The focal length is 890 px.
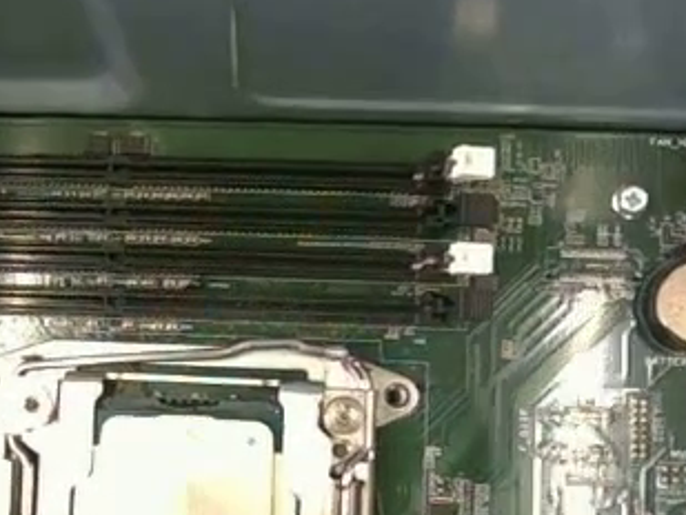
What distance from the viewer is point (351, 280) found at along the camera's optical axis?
20.4 cm

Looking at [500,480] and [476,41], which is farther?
[500,480]

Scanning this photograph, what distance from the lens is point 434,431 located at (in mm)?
202

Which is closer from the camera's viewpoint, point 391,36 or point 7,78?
point 391,36

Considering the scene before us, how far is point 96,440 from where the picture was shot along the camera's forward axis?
188 millimetres

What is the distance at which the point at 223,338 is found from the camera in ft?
0.65

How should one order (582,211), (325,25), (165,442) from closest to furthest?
(325,25) → (165,442) → (582,211)

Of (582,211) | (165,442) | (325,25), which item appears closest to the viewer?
(325,25)

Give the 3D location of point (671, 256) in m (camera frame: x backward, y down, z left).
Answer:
(-0.211, 0.001, -0.073)

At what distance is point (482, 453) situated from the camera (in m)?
0.20

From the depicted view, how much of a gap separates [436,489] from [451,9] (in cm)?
10.2

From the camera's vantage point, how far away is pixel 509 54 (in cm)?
18.0

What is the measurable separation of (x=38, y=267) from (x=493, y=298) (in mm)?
105

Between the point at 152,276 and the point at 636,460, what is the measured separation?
0.12m

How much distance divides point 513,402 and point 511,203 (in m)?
0.05

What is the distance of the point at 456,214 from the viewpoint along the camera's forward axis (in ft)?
0.64

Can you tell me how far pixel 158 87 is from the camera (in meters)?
0.20

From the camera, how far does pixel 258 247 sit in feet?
0.67

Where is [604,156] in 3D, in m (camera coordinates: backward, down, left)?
(-0.216, -0.022, -0.059)

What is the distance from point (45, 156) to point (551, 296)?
0.12 meters

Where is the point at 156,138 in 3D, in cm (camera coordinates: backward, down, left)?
(-20.6, -2.8, 4.4)

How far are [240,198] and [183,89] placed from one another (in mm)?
28

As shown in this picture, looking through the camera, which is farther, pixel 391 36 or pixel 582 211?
pixel 582 211
